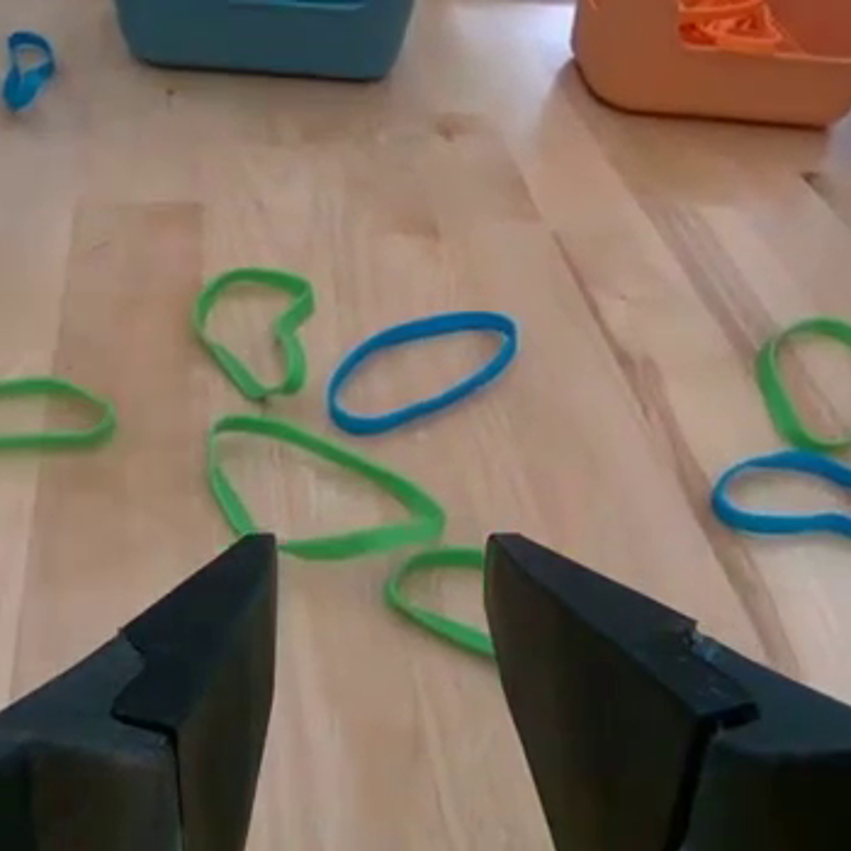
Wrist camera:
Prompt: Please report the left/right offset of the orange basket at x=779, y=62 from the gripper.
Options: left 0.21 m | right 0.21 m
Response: right 0.21 m

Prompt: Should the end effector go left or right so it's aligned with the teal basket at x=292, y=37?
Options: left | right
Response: left

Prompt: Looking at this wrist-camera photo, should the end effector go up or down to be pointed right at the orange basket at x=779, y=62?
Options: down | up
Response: up

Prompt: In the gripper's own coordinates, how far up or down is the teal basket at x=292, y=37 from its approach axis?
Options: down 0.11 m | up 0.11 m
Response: up 0.11 m

